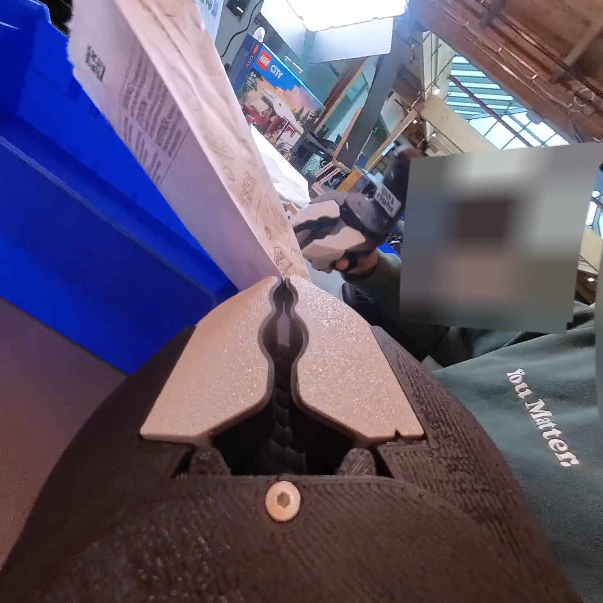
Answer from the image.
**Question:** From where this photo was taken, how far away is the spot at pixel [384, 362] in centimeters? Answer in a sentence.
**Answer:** I'd say 8cm.

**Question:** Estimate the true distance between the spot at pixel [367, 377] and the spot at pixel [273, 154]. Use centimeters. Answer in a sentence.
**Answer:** That's roughly 82cm.

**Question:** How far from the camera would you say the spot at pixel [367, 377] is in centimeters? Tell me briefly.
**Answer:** Estimated at 8cm.

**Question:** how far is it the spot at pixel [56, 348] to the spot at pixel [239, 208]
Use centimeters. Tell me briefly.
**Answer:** Looks like 15cm.

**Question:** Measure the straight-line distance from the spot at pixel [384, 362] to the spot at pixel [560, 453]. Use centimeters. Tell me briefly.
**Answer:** Around 27cm.

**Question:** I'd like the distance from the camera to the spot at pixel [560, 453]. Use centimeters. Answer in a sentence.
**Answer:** That's 25cm.

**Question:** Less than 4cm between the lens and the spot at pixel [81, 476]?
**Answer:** no

